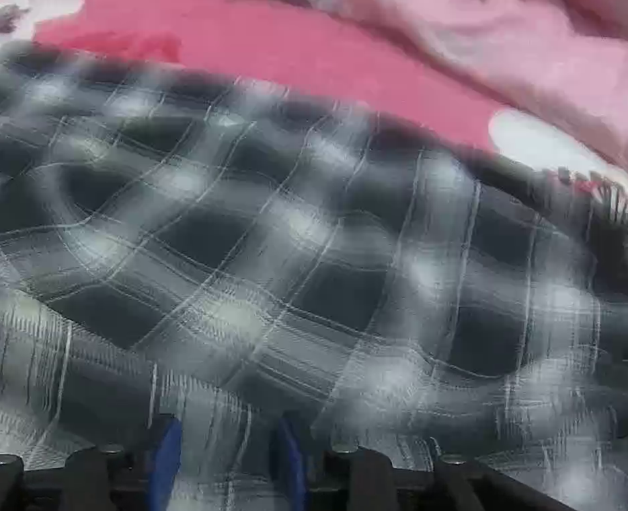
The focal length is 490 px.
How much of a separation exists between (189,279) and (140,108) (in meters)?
0.143

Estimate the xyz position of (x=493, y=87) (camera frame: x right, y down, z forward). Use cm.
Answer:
(15.4, -14.1, 38.8)

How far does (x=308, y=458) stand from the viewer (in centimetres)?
9.5

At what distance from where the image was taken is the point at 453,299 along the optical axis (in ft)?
0.635

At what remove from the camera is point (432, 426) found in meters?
0.146

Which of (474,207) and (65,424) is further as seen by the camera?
(474,207)

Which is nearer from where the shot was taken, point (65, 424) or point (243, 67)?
point (65, 424)

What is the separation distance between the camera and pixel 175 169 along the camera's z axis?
23.4 centimetres

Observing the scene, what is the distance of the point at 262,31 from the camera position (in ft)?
1.407

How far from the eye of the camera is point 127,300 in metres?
0.169

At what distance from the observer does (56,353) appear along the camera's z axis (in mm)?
146

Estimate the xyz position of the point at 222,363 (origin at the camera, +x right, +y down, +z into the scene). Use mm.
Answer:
(-29, 34, 155)

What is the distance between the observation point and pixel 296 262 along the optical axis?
0.202 metres

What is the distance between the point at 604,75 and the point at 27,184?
1.465 ft

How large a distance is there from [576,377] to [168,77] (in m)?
0.280

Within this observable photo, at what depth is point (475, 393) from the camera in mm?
157

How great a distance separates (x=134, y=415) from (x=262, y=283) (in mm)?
73

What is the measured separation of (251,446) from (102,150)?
18.3 cm

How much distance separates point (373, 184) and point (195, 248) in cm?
9.5

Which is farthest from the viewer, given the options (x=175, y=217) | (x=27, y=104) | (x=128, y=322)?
(x=27, y=104)

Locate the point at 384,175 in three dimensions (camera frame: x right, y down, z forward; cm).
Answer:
(3.6, -4.0, 24.9)

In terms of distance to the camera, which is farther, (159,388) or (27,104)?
(27,104)

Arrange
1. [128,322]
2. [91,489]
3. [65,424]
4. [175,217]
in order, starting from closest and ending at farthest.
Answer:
1. [91,489]
2. [65,424]
3. [128,322]
4. [175,217]
